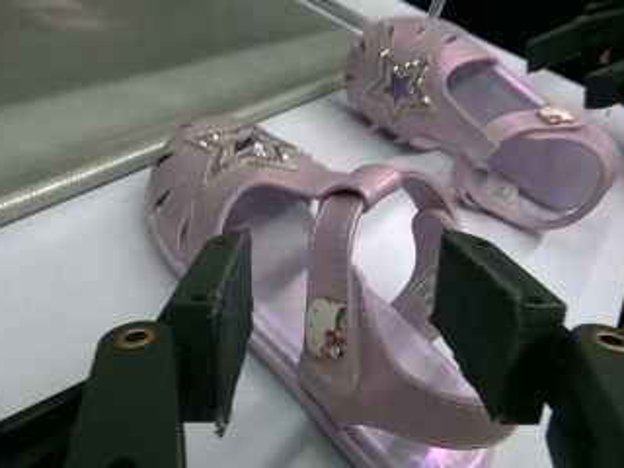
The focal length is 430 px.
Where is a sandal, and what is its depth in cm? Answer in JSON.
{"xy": [387, 394], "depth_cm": 10.6}
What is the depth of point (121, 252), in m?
0.173
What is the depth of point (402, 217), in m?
0.230
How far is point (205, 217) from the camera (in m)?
0.147
